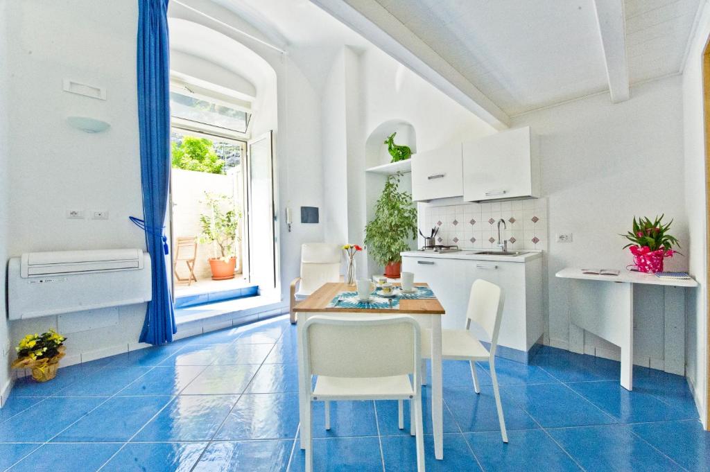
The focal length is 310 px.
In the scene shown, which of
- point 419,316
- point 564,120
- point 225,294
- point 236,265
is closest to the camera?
point 419,316

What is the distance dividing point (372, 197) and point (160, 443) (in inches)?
140

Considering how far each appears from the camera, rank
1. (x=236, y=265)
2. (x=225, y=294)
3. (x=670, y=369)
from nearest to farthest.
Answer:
1. (x=670, y=369)
2. (x=225, y=294)
3. (x=236, y=265)

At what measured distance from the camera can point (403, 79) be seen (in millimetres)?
3951

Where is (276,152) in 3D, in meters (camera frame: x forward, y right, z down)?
(4.23, -1.07, -1.15)

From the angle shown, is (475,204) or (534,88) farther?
(475,204)

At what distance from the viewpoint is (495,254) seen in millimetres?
2891

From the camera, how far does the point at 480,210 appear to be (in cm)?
330

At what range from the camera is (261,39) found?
4.01m

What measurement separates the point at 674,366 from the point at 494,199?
5.95 ft

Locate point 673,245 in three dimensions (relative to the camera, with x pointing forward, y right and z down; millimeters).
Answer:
(2303, 2369, 67)

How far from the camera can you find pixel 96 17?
2.75m

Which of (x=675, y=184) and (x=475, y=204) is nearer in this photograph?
(x=675, y=184)

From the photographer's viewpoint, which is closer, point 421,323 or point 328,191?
point 421,323

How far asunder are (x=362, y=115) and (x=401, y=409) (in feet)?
12.6

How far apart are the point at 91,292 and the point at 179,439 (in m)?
1.67

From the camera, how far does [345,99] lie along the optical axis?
431 cm

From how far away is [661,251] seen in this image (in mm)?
2197

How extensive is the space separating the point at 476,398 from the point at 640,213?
6.49ft

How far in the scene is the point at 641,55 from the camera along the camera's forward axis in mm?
2070

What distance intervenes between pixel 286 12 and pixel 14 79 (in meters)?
2.72

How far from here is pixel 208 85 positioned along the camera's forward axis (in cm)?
405

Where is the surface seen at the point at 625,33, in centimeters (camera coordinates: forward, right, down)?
(172, 150, -112)
